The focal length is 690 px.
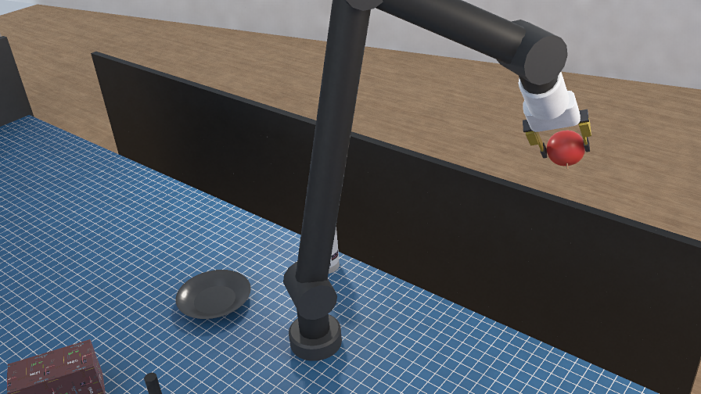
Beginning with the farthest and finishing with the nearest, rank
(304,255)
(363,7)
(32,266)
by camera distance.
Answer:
1. (32,266)
2. (304,255)
3. (363,7)

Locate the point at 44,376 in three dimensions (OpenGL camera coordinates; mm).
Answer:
(-467, -275, -1054)

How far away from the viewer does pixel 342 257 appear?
1.389m

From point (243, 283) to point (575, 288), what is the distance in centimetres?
66.4

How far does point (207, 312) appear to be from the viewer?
126.8 centimetres

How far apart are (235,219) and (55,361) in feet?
1.760

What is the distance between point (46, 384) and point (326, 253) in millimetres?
470

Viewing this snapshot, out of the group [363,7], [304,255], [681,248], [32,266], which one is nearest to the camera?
[363,7]

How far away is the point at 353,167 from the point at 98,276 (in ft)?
2.042

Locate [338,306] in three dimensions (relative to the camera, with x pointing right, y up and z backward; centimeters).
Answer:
(-2.2, -20.1, -126.7)

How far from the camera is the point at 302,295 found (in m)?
1.076

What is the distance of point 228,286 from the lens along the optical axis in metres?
1.326

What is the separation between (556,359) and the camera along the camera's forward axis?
1127 millimetres

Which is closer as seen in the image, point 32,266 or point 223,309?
point 223,309

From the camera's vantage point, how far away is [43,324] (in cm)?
127.4

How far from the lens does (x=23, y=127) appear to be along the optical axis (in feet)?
6.539

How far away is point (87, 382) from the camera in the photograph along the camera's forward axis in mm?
1077

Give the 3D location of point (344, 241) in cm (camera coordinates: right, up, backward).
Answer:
(-1.5, -11.8, -180.7)

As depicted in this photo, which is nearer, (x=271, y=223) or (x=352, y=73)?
(x=352, y=73)

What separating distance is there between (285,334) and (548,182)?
190.2cm

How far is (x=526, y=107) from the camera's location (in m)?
1.068

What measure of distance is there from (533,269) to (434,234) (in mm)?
245
